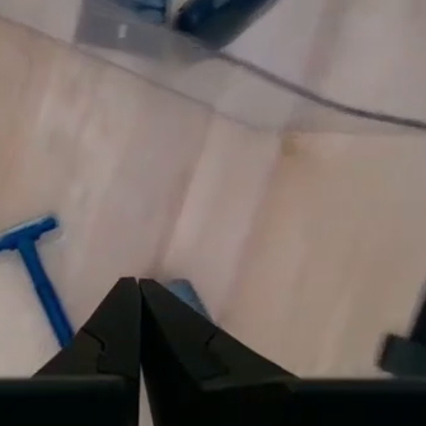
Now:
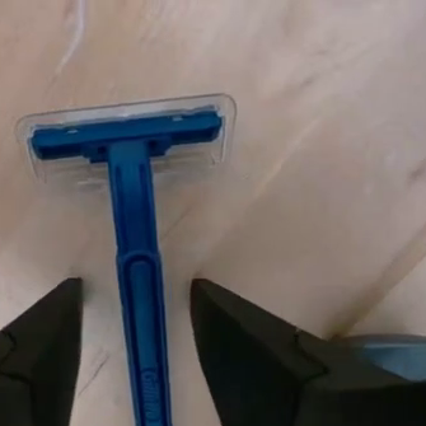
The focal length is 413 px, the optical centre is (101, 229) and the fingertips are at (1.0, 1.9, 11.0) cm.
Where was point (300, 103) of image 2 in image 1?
[87, 201]
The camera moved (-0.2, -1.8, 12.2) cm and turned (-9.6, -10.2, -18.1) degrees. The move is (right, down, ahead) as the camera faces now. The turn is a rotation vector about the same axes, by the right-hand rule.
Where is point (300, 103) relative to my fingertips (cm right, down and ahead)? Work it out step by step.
Match in image 1: (87, 201)
Lens distortion: small
Without the rotation = (87, 201) rotated by (9.6, 10.2, 18.1) degrees = (181, 139)
Disparity in x = 181 - 300 = -119 px
Pixels from centre = 181 - 101 = 80 px
Depth = (focal length * move right - pixels from centre * move ahead) / disparity = (413 * (-0.2) - 80 * 12.2) / (-119) = (-82.6 - 976) / (-119) = -1058.6 / (-119) = 8.9 cm
Right of the camera = (x - centre x) * depth / focal length = (300 - 101) * 8.9 / 413 = 4.3 cm
Down from the camera = (y - centre y) * depth / focal length = (103 - 229) * 8.9 / 413 = -2.7 cm
From the fingertips = (right, down, depth) - fingertips = (4.3, -2.7, 8.9) - (1.0, 1.9, 11.0) = (3.3, -4.6, -2.1) cm
Is that point where the fingertips would close? no
